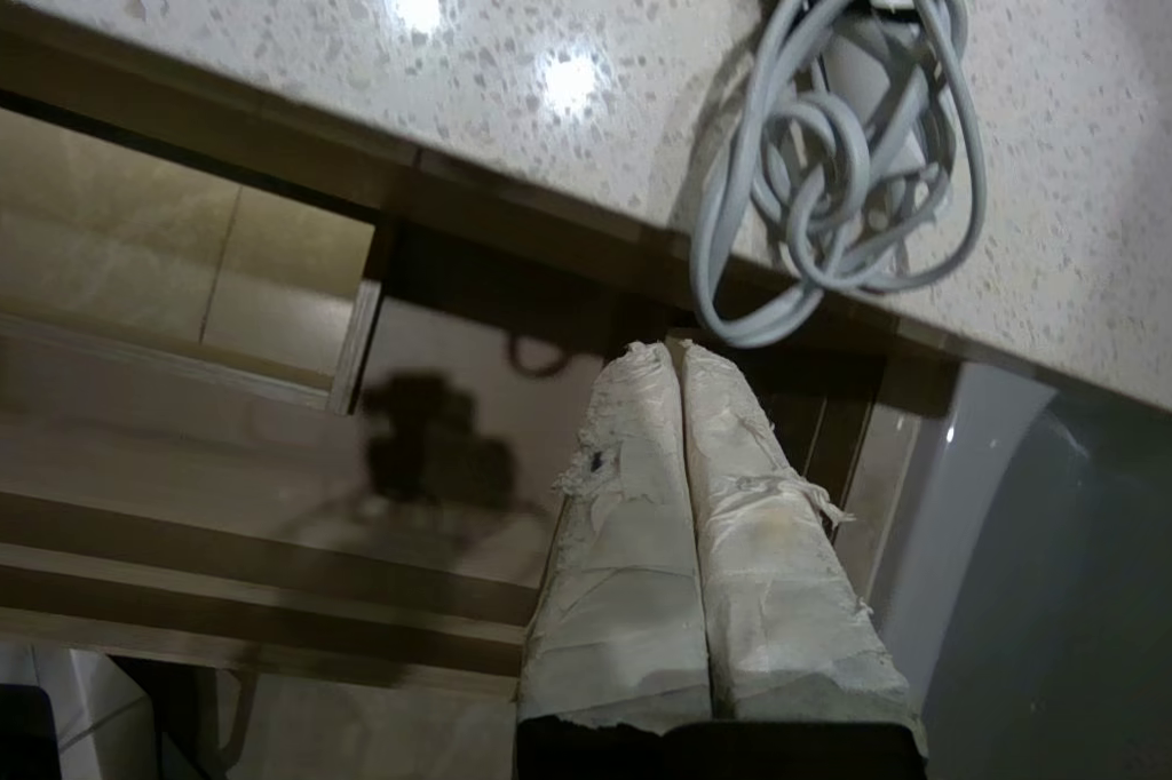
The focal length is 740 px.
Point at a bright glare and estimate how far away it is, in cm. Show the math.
Position in the image: (570, 81)
Opposite edges: (569, 58), (571, 113)
Apparent size = √((571 − 569)² + (113 − 58)²) = 55 px
Physical size ≈ 1.7 cm
Depth = focal length × physical size / apparent size = 740 × 1.7 / 55 = 22.9 cm
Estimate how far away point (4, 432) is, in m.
0.671
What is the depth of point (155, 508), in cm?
72.1
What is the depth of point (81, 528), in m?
0.679
